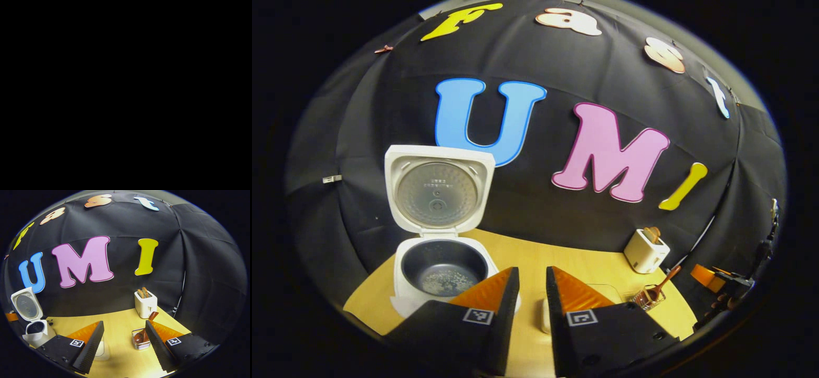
Question: Depth to the white toaster at (145, 304), please. Report lengths in centimeters.
Answer: 50.9

Question: is the camera less than 70 centimeters away from the wooden spoon at (143, 332)
Answer: yes

Question: What's the camera depth reading for the spot at pixel (135, 338) in centimeters?
Answer: 30.8

Question: From this vantage point, how far off is the wooden table at (115, 323) in centimeters?
Answer: 53.5

Question: In this image, which is closer: the spot at pixel (147, 319) or the spot at pixel (166, 324)?
Answer: spot at pixel (166, 324)

Question: Range to the spot at pixel (72, 266) in centimeters?
Answer: 40.9

Question: The spot at pixel (142, 339) is less than 48 centimeters from camera, true?
Answer: yes

Question: Estimate how far from the lens the spot at pixel (112, 307) is. Report lengths in centimeters.
Answer: 64.9

